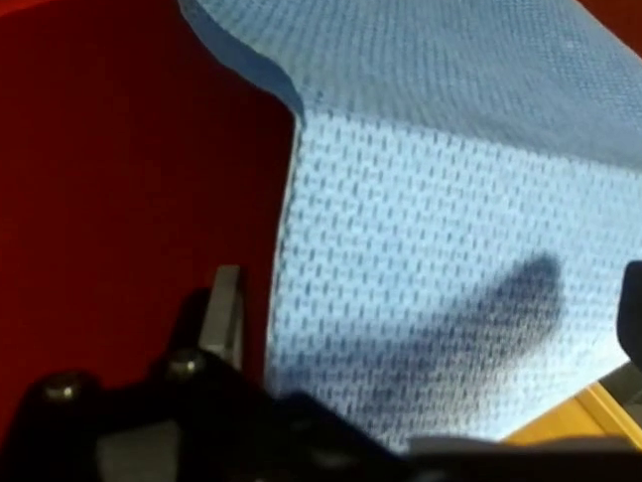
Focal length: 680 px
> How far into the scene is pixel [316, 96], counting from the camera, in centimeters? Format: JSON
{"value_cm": 13.1}
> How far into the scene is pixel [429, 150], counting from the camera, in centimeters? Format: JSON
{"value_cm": 14.2}
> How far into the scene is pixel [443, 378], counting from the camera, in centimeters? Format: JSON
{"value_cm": 16.1}
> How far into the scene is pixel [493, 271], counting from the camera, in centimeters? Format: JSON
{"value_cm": 16.1}
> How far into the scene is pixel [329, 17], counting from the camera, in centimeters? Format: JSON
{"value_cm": 19.2}
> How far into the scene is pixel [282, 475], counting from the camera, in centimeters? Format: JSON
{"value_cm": 8.5}
